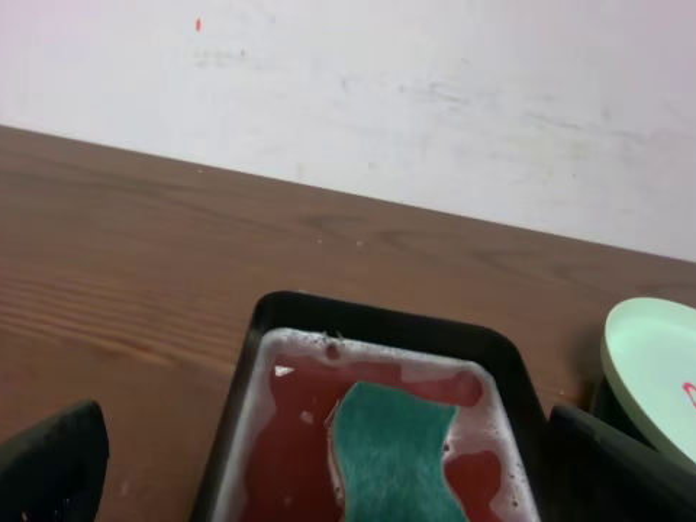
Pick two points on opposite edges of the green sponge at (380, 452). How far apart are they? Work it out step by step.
Real span ~ 6.2 cm
Opposite edges: (332, 452), (442, 452)
Span in the image = 442 - 332 = 110 px
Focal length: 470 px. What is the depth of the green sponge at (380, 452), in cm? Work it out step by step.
Depth = focal length * real span / span in the image = 470 * 6.2 / 110 = 26.5 cm
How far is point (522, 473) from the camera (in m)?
0.278
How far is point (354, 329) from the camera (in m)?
0.345
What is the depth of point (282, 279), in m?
0.427
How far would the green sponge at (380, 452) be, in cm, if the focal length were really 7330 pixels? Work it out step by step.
Depth = focal length * real span / span in the image = 7330 * 6.2 / 110 = 413.1 cm
